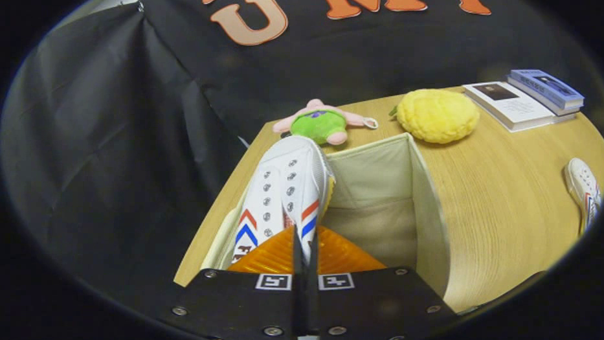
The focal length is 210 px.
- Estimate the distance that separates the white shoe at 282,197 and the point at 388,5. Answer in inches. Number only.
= 27.6
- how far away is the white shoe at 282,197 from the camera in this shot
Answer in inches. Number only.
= 6.1
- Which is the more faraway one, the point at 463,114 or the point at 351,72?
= point at 351,72
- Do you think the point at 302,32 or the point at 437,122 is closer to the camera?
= point at 437,122
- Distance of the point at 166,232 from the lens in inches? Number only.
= 28.1
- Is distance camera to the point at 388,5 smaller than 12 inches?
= No
